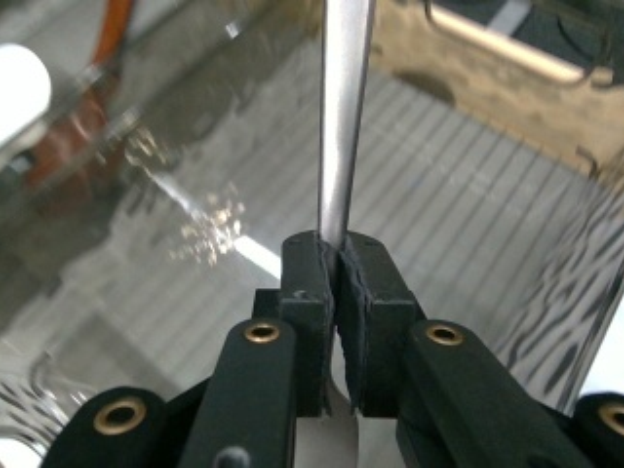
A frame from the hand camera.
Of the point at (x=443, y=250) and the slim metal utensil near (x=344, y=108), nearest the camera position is the slim metal utensil near (x=344, y=108).
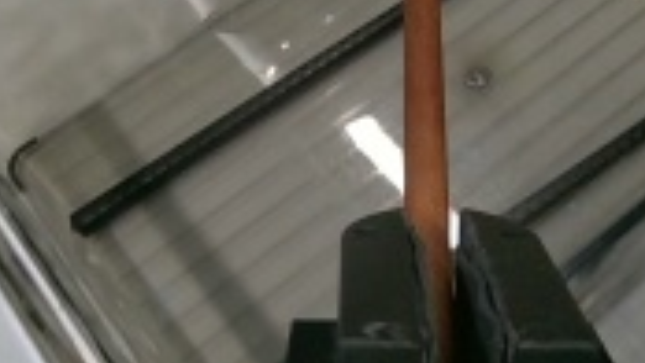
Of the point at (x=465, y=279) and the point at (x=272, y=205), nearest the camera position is the point at (x=465, y=279).
